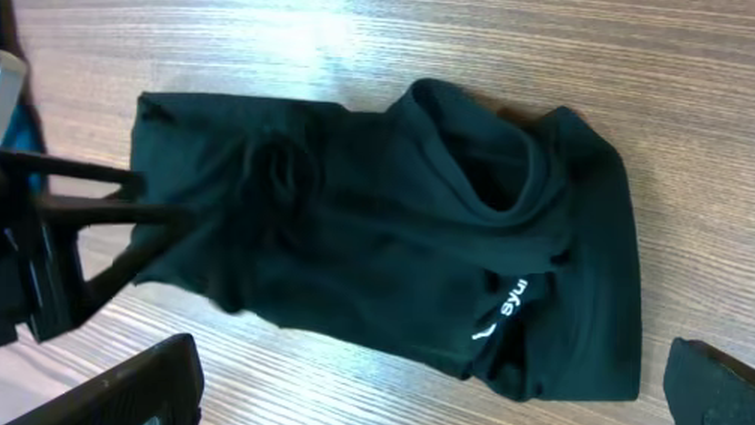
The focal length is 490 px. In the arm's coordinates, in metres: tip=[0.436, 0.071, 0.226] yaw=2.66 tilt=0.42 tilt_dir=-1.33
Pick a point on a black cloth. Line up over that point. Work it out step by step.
Black cloth: pixel (416, 229)
Where the gripper would land: (542, 202)
Gap right in the image ≈ -0.084 m
Gap up in the image ≈ -0.025 m
Image right, in the arm's axes = (cos(yaw), sin(yaw)) = (cos(2.66), sin(2.66)) = (-0.886, 0.463)
Image up, in the arm's axes = (-sin(yaw), cos(yaw)) = (-0.463, -0.886)
Move = gap right × image right + gap up × image up = -0.084 × (-0.886, 0.463) + (-0.025) × (-0.463, -0.886) = (0.086, -0.017) m
New position = tip + move = (0.436, 0.071) + (0.086, -0.017) = (0.522, 0.054) m
Length of the move = √(0.086² + (-0.017)²) = 0.088 m
Lined up to begin with (within 0.02 m)? 0.088 ≥ 0.02, so no
